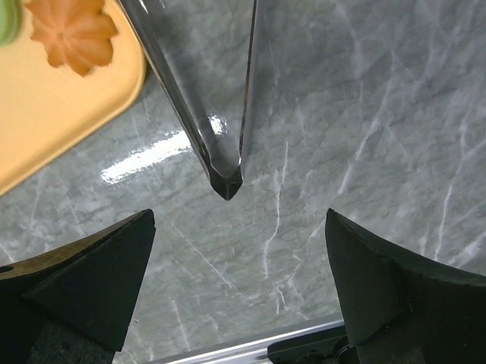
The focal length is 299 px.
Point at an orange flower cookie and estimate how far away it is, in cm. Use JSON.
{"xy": [77, 34], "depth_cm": 14.7}
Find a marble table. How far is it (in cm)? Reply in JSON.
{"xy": [380, 113], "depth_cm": 18.1}
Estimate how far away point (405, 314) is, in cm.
7.1
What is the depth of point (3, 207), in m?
0.222
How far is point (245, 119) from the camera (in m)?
0.184
